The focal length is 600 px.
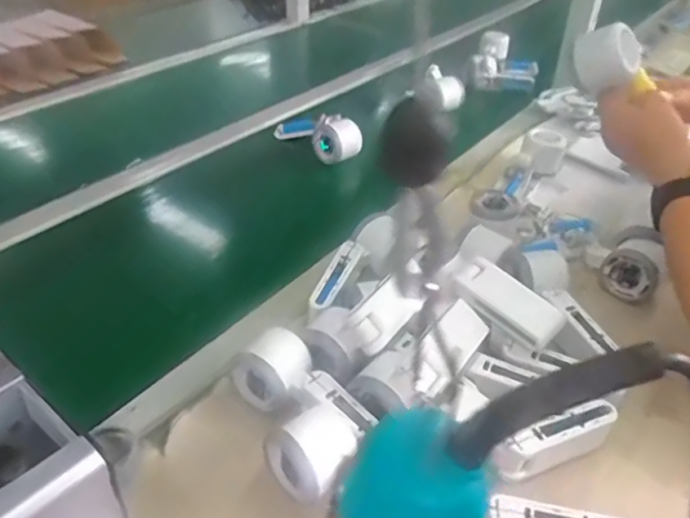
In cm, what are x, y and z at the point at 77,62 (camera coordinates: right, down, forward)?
(-52.4, -38.4, 117.0)

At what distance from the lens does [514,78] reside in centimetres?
110.3

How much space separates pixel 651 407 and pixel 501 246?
215 mm

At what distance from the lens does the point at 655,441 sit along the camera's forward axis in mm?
504

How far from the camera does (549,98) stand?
1046 mm

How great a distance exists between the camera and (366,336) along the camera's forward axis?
0.501 m

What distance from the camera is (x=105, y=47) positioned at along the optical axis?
3.961 ft

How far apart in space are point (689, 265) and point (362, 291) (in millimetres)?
276

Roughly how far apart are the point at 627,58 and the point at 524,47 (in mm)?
1218

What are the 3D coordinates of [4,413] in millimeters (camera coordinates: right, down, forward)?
(-197, 90, 346)

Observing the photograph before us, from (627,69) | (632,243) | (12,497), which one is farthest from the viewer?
(632,243)

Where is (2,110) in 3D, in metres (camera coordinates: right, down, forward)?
(-0.596, -0.258, 1.042)

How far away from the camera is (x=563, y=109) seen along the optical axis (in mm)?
985

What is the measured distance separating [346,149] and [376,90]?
36.0 cm

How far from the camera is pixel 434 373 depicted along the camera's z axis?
46.1 cm

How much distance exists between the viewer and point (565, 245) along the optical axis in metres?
0.690

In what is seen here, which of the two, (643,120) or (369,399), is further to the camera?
(643,120)

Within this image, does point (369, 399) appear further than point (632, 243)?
No

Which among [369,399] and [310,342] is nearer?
[369,399]

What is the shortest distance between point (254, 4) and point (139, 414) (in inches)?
51.15

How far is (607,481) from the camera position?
473 mm

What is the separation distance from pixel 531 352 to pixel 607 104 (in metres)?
0.276

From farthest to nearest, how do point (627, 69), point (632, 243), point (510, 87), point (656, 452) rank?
1. point (510, 87)
2. point (632, 243)
3. point (627, 69)
4. point (656, 452)
